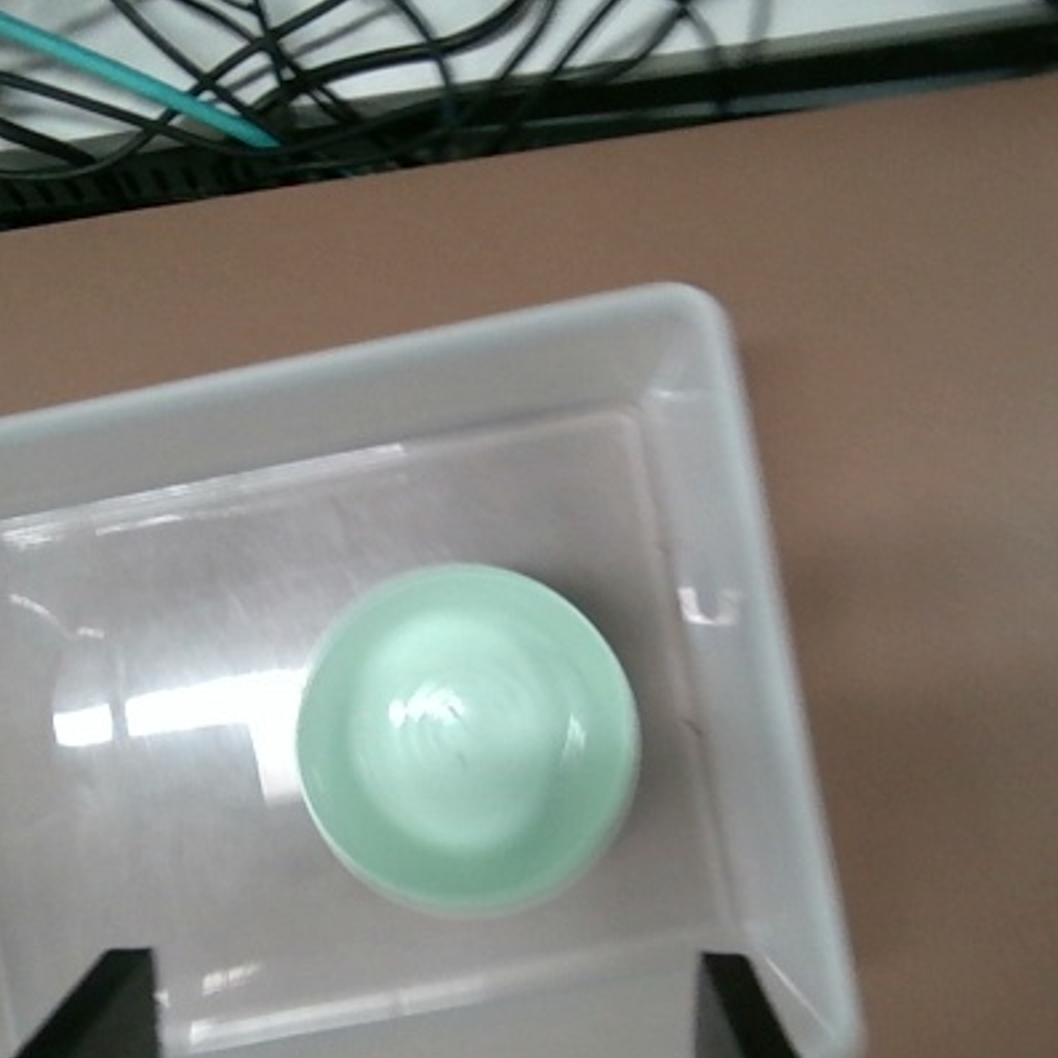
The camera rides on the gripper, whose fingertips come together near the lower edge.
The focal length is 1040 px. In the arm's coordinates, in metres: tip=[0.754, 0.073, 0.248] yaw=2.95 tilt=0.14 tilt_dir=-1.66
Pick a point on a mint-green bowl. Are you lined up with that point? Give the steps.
Mint-green bowl: at (467, 715)
Where the gripper would land: (476, 827)
Offset right in the image ~ -0.002 m
Offset up in the image ~ 0.043 m
Image right, in the arm's axes = (cos(yaw), sin(yaw)) = (cos(2.95), sin(2.95)) = (-0.982, 0.190)
Image up, in the arm's axes = (-sin(yaw), cos(yaw)) = (-0.190, -0.982)
Move = offset right * image right + offset up * image up = -0.002 * (-0.982, 0.190) + 0.043 * (-0.190, -0.982) = (-0.006, -0.043) m
New position = tip + move = (0.754, 0.073) + (-0.006, -0.043) = (0.748, 0.030) m
Length of the move = sqrt((-0.006)**2 + (-0.043)**2) = 0.043 m
Lined up (within 0.02 m)? 0.043 >= 0.02, so no
